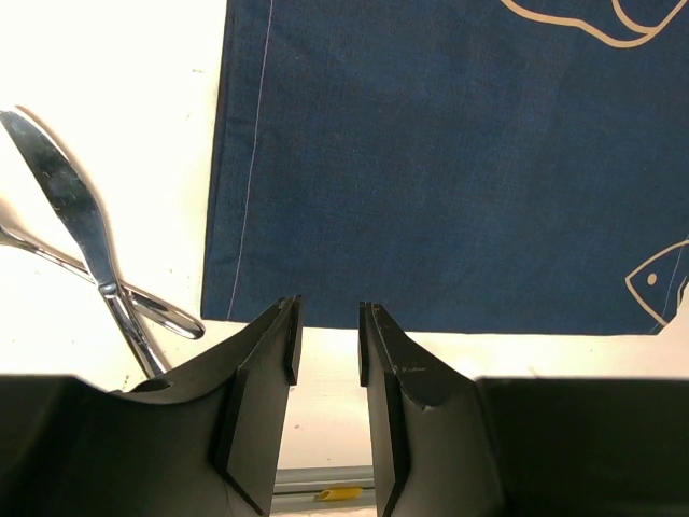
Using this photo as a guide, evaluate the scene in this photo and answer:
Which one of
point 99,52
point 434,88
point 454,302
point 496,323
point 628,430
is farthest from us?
point 496,323

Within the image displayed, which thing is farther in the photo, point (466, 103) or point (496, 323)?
point (496, 323)

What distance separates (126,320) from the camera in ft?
0.909

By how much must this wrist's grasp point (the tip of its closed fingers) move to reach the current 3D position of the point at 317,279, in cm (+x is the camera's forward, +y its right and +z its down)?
(15.7, -1.4, -0.4)

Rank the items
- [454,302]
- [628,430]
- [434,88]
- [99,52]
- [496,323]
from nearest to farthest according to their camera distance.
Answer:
1. [628,430]
2. [99,52]
3. [434,88]
4. [454,302]
5. [496,323]

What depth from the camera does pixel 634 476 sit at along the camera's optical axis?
30 mm

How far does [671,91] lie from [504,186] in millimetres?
166

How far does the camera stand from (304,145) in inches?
10.71

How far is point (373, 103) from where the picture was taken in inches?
10.88

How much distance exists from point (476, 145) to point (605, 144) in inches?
4.82

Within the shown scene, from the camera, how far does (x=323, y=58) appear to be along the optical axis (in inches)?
10.18

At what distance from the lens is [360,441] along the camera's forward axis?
37.9 centimetres

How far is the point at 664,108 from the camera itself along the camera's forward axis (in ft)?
1.138

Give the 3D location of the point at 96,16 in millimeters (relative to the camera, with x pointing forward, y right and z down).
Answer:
(220, -131, -129)

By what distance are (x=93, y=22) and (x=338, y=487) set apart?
1.328 feet

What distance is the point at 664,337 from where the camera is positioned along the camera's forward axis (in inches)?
17.95

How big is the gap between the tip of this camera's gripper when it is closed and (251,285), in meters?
0.154

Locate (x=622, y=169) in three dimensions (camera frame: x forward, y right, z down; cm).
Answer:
(35.6, 23.7, -7.9)

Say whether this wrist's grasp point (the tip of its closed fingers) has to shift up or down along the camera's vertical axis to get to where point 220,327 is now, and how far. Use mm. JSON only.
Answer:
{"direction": "down", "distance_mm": 30}

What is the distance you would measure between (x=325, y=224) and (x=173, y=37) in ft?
0.467

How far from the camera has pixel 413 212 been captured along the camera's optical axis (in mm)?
312

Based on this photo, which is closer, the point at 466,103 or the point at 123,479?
the point at 123,479

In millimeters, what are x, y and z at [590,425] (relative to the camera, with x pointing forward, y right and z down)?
(32, 19, 13)

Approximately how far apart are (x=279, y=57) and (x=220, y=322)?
179 millimetres

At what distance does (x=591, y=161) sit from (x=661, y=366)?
0.285 m

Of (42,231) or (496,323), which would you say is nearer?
(42,231)

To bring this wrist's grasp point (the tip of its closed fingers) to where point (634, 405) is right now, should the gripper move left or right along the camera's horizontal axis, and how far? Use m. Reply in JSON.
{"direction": "right", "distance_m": 0.029}
